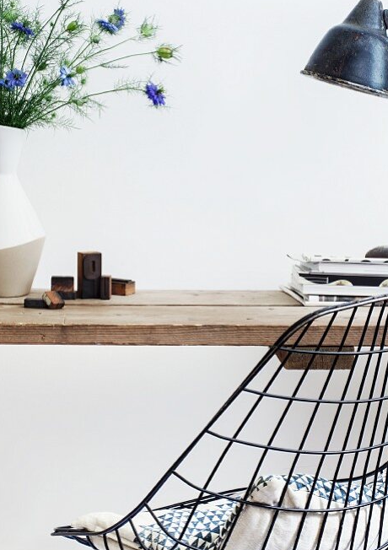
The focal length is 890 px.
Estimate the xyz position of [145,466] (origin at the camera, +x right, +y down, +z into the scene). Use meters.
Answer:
(-0.11, 0.44, 2.07)

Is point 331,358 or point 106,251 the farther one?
point 106,251

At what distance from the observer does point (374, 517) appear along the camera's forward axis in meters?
1.30

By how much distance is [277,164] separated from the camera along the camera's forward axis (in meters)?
2.08

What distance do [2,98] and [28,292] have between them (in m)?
0.39

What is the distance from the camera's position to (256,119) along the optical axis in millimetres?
2065

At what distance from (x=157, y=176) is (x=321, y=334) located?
2.39ft

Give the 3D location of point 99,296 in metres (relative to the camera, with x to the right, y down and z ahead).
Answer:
(-0.19, 0.04, 1.78)

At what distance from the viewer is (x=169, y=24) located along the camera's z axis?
2.02 m

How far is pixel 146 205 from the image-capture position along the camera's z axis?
6.76ft

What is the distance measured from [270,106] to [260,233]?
30 cm

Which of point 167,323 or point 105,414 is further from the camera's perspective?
point 105,414

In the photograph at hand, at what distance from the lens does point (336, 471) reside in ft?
3.87

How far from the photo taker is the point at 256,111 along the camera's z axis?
6.77ft

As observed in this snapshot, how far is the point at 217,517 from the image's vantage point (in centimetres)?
147

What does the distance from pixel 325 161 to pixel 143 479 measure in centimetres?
85

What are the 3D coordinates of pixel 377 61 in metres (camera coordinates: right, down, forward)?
(0.36, -0.42, 1.74)

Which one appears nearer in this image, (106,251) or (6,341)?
(6,341)

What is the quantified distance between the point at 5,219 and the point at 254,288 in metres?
0.63

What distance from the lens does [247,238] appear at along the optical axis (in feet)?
6.85

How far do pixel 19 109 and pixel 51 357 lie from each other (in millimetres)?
597
